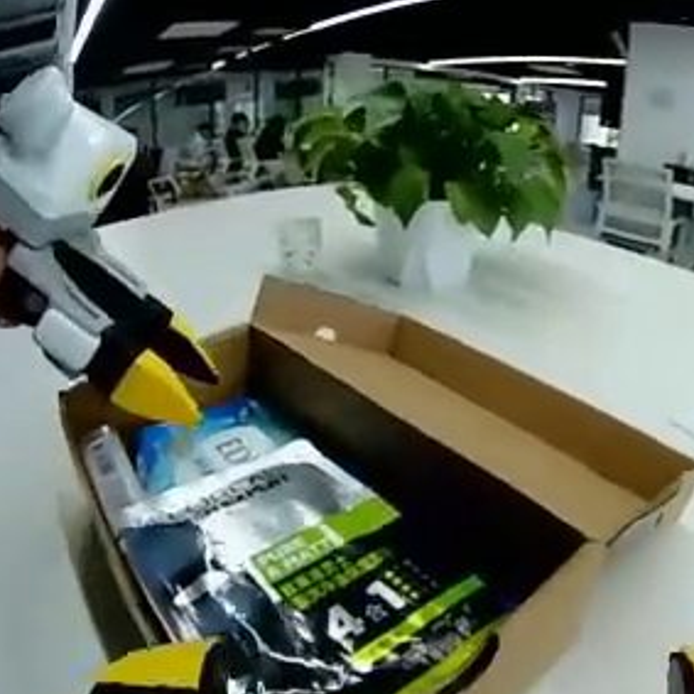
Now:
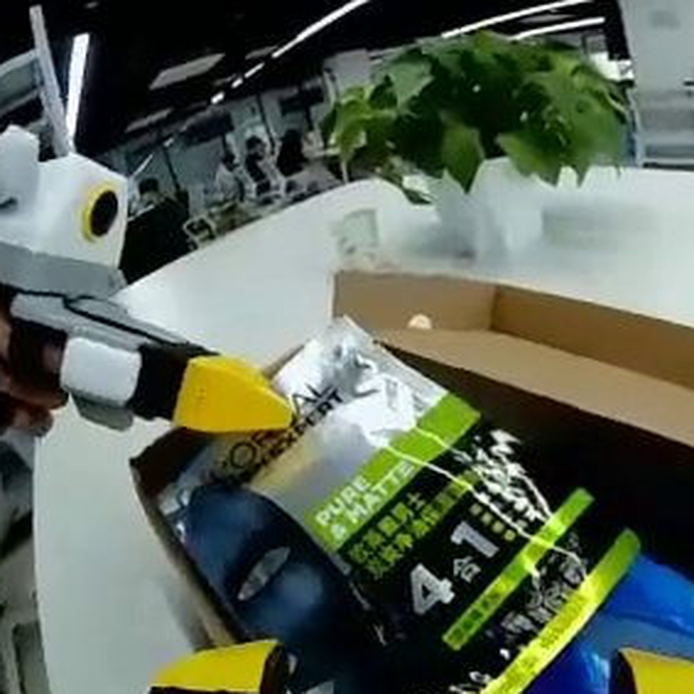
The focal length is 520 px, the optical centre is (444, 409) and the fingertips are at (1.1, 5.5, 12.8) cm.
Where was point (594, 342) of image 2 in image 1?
[470, 383]
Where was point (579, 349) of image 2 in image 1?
[457, 387]
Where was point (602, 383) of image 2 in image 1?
[458, 416]
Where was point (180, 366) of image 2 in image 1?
[127, 360]
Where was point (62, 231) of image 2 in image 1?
[73, 197]
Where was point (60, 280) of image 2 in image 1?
[55, 236]
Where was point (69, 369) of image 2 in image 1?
[43, 330]
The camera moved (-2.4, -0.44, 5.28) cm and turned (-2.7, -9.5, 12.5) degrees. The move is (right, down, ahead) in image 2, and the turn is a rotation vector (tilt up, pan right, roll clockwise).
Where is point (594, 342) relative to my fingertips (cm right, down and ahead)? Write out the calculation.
In image 1: (470, 383)
Lens distortion: too large to triangulate
Depth ≈ 35.1 cm
Right of the camera ≈ 10.5 cm
Down from the camera ≈ -4.7 cm
From the fingertips = (right, down, depth) − fingertips = (10.5, -4.7, 35.1) − (1.1, 5.5, 12.8) = (9.4, -10.2, 22.3) cm
Would the fingertips close on that exact spot? no
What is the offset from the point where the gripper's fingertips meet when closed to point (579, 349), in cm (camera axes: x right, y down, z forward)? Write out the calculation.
In image 1: (457, 387)
Lens distortion: too large to triangulate
Depth ≈ 36.0 cm
Right of the camera ≈ 9.6 cm
Down from the camera ≈ -4.3 cm
From the fingertips = (right, down, depth) − fingertips = (9.6, -4.3, 36.0) − (1.1, 5.5, 12.8) = (8.5, -9.8, 23.2) cm
Would the fingertips close on that exact spot? no
